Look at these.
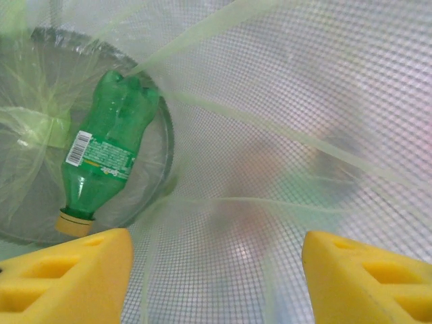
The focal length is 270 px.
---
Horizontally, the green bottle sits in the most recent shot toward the left.
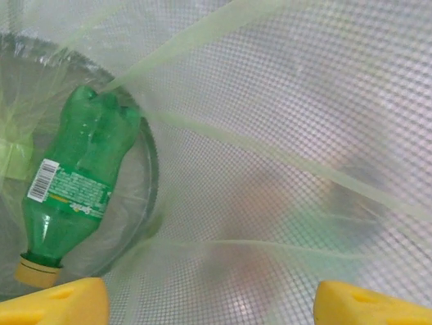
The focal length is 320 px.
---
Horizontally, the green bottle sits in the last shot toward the left.
